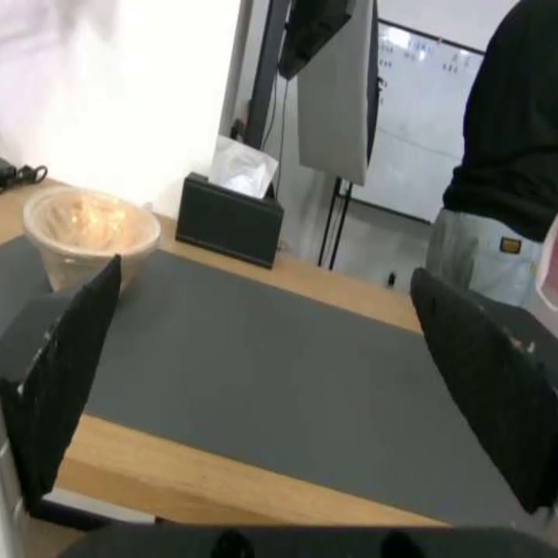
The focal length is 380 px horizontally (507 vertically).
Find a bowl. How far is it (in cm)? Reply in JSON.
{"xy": [91, 233], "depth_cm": 49.8}
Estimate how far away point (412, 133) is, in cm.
254.4
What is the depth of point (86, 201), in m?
0.503
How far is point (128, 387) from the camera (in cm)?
32.5
